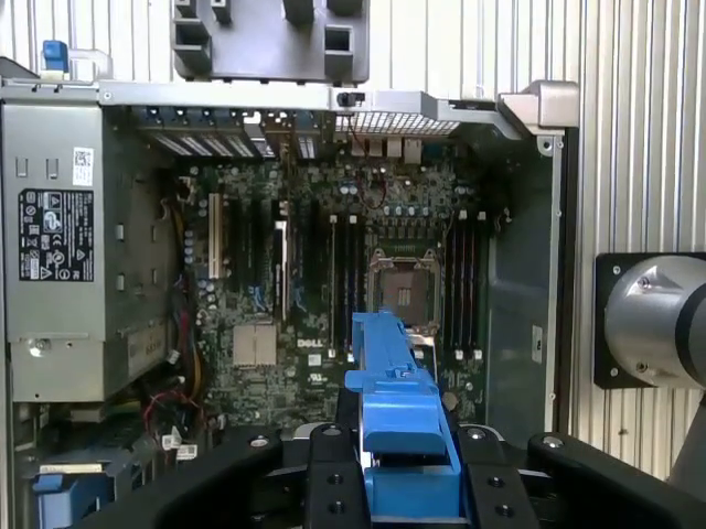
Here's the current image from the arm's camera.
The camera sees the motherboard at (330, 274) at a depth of 46.7 centimeters.
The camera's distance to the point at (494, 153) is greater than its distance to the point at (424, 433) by 30.7 centimeters.
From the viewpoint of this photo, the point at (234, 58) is 46.5 centimeters away.
